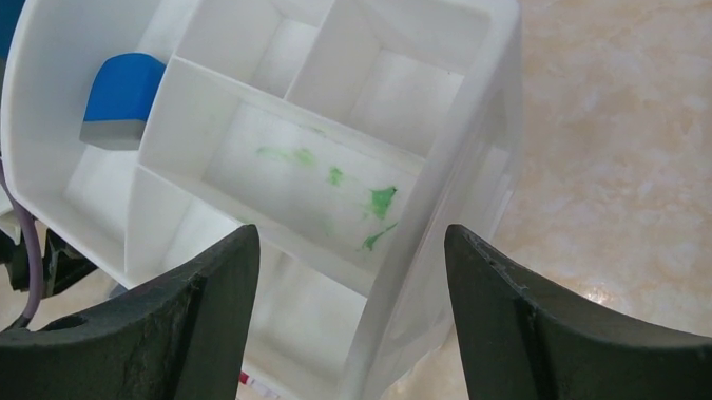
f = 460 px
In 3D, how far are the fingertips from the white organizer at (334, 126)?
4.4 centimetres
